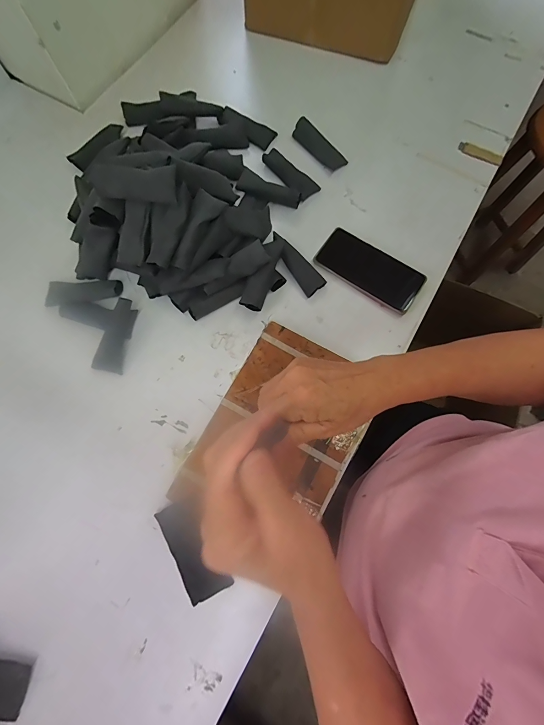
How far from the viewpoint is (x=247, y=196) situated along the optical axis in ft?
1.722

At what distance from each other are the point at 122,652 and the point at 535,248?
1610 mm

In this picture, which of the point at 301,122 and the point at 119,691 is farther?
the point at 301,122

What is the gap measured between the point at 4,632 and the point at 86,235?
0.497 meters

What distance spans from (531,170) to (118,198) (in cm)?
116.6

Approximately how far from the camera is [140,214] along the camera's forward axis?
417mm

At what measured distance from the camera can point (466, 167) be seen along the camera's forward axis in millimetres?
571

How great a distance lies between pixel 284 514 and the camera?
0.182 metres

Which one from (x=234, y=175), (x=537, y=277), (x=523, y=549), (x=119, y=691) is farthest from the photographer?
(x=537, y=277)

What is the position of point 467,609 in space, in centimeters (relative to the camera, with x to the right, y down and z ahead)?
(12.8, 16.1, 21.3)

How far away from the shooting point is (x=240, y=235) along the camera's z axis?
0.469 meters

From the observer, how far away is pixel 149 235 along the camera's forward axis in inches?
16.88

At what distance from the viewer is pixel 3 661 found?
36.8cm

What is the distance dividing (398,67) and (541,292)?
123.2 cm

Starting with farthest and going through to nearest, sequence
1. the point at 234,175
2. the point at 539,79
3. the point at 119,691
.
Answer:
the point at 539,79, the point at 234,175, the point at 119,691

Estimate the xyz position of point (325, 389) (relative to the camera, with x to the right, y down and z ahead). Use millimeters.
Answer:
(42, 21, 256)

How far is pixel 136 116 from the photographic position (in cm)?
57.4

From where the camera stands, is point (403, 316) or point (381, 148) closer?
point (403, 316)

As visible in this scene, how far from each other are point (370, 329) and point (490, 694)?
38.0cm

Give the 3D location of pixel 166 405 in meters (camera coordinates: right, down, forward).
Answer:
(-0.147, 0.060, 0.454)

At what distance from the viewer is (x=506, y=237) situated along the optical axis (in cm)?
126.3

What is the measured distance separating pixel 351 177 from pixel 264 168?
14.9cm

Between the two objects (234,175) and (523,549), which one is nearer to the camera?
(523,549)
